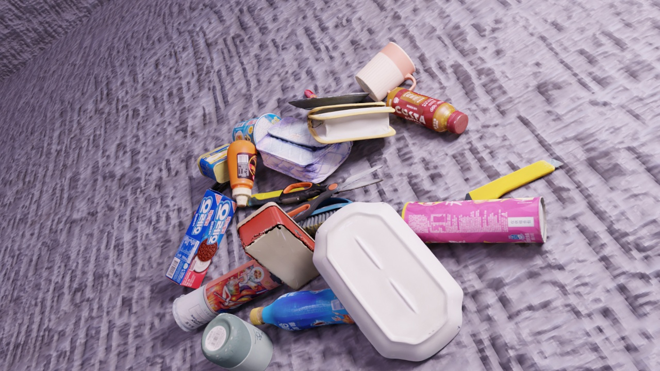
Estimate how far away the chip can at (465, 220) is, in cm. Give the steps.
Edge pixels: (404, 220), (546, 220)
Physical size across the line of sight: about 22.3 cm
Size in pixels = 546 - 404 = 142 px
Focal length: about 470 px
Depth = focal length * physical size / size in pixels = 470 * 22.3 / 142 = 73.8 cm
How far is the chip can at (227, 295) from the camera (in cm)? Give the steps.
Edge pixels: (175, 320), (270, 272)
Physical size across the line of sight: about 20.5 cm
Size in pixels = sqrt((270 - 175)^2 + (320 - 272)^2) = 106 px
Depth = focal length * physical size / size in pixels = 470 * 20.5 / 106 = 90.9 cm
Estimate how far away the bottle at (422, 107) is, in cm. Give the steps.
Edge pixels: (387, 95), (467, 126)
Physical size across the line of sight: about 16.8 cm
Size in pixels = sqrt((467 - 387)^2 + (126 - 95)^2) = 86 px
Depth = focal length * physical size / size in pixels = 470 * 16.8 / 86 = 91.8 cm
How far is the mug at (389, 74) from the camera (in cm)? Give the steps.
Edge pixels: (364, 91), (406, 53)
Physical size across the line of sight: about 12.4 cm
Size in pixels = sqrt((406 - 364)^2 + (91 - 53)^2) = 57 px
Depth = focal length * physical size / size in pixels = 470 * 12.4 / 57 = 102.2 cm
